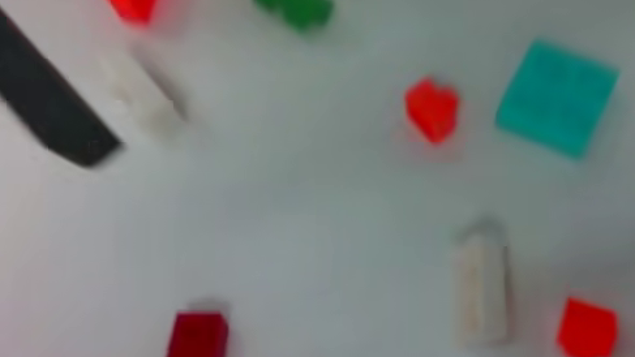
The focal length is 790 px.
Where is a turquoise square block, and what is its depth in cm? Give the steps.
Position in the image: (560, 90)
Edge pixels: (538, 142), (573, 53)
Apparent size = √((573 − 538)² + (142 − 53)²) = 96 px
Physical size ≈ 3.3 cm
Distance = focal length × physical size / apparent size = 790 × 3.3 / 96 = 27.2 cm
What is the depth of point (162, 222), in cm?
27.3
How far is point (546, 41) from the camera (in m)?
0.284
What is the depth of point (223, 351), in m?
0.252
